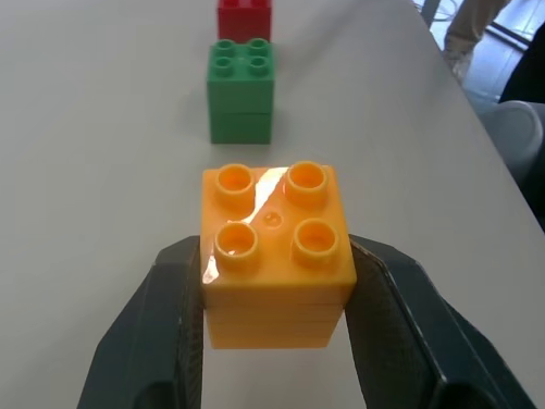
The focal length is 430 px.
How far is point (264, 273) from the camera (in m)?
0.085
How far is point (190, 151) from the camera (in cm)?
21.3
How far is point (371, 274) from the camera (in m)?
0.079
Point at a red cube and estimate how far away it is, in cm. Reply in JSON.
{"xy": [244, 7], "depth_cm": 23.9}
